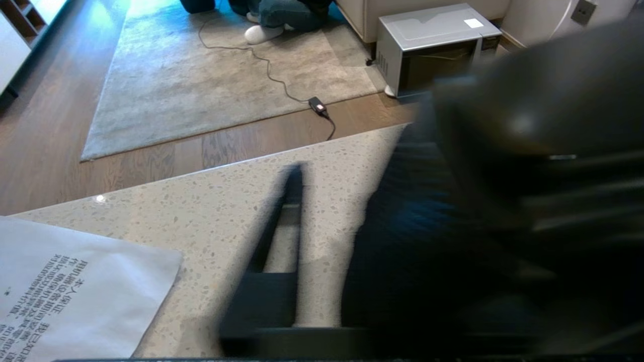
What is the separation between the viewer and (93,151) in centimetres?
161.8

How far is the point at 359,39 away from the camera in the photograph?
2.044 meters

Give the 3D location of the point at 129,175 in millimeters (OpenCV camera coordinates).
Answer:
(-883, -45, 1490)

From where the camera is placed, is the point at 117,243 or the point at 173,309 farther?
the point at 117,243

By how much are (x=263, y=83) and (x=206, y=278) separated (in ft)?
5.800

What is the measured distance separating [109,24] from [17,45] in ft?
2.266

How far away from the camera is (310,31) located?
2.162 meters

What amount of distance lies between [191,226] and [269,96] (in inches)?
63.27

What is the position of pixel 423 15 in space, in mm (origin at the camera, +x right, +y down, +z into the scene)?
(500, -826, 1578)

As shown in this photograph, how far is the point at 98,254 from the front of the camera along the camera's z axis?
9.60 inches

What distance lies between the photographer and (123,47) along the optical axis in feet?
7.494

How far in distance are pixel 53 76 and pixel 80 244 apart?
2538 millimetres

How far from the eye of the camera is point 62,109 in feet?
6.115

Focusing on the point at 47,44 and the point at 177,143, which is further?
the point at 47,44

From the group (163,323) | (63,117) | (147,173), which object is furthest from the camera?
(63,117)

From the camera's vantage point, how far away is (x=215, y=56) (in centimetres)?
208.6

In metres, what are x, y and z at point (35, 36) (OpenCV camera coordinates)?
(-1.926, -1.003, 2.188)

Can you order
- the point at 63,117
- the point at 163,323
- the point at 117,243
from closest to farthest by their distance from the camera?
the point at 163,323 < the point at 117,243 < the point at 63,117

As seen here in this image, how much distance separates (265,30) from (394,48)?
1.007m

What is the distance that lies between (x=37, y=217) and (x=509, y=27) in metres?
2.125

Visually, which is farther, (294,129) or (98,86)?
(98,86)

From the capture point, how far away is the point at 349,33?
6.908 feet

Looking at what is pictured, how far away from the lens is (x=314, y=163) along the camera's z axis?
0.291 m
